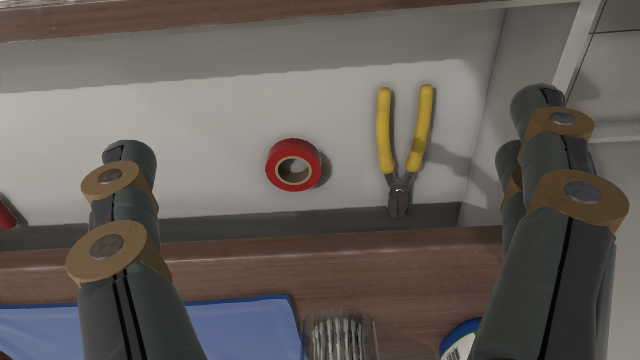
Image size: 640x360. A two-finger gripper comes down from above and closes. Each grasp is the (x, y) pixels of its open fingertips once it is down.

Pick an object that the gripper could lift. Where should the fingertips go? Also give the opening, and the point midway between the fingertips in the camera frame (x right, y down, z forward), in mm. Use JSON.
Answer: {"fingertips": [[257, 159], [330, 166]], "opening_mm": 83, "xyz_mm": [-30, -20, 414]}

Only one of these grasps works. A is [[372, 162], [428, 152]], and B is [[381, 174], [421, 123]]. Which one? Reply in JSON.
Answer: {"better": "A", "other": "finger_hits_object"}

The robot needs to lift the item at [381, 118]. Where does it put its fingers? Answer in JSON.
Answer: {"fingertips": [[367, 157], [430, 153]]}

